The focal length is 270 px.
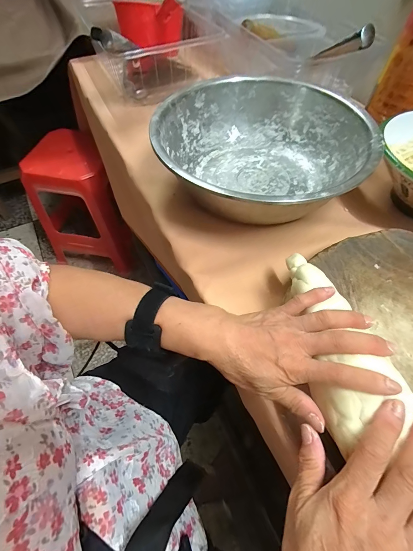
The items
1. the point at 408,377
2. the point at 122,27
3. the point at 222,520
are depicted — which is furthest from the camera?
the point at 222,520

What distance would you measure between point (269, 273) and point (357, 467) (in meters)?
0.243

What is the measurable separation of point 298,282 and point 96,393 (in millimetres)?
304

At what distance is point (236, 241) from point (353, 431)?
0.272m

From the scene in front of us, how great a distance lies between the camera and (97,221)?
1.024 m

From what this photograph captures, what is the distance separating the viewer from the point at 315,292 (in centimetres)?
26.9

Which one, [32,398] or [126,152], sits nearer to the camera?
[32,398]

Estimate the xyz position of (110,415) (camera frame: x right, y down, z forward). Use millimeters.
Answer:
(-122, 178, 344)

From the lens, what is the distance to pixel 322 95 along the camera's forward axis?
48.9 centimetres

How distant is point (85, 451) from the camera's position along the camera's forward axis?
0.261m

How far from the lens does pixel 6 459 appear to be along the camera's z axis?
16.9 centimetres

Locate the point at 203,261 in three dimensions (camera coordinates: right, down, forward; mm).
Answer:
(-4, -20, 397)

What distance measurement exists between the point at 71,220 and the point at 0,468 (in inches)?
51.22

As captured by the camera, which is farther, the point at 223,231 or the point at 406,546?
the point at 223,231

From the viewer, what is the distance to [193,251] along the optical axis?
1.353ft

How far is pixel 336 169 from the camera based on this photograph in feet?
1.555

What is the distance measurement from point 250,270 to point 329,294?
137 mm

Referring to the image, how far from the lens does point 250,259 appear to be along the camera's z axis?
393mm

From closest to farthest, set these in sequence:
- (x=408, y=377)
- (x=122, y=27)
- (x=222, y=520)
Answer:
(x=408, y=377) → (x=122, y=27) → (x=222, y=520)

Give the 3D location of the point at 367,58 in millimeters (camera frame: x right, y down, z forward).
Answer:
(361, -485, 606)

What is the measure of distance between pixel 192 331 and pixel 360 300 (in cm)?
21.5

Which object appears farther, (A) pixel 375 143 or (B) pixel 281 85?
(B) pixel 281 85

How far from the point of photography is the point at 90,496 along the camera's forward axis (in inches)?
9.31
